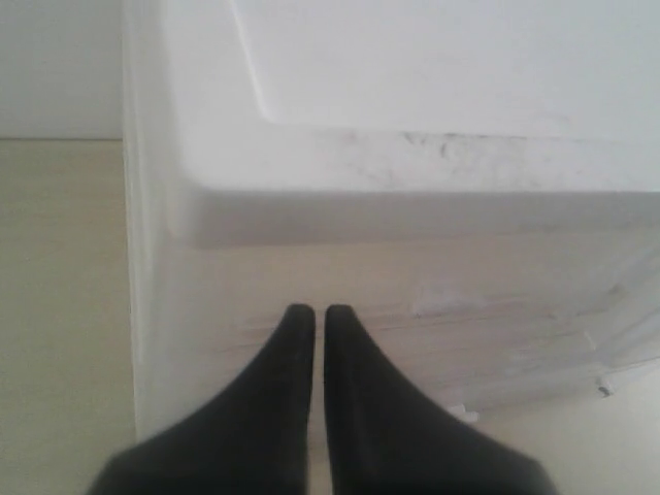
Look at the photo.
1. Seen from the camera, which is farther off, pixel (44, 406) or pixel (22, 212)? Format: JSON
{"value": "pixel (22, 212)"}
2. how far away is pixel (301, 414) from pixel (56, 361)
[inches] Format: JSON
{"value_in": 10.6}
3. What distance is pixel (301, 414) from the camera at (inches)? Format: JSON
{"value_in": 2.9}
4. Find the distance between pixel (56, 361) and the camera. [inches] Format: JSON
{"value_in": 11.4}
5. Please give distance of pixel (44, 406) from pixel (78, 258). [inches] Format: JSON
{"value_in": 3.8}
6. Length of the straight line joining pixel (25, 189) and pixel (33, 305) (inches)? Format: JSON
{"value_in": 3.7}
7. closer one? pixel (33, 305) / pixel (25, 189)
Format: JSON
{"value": "pixel (33, 305)"}
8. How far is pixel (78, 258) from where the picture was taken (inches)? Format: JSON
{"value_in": 13.2}
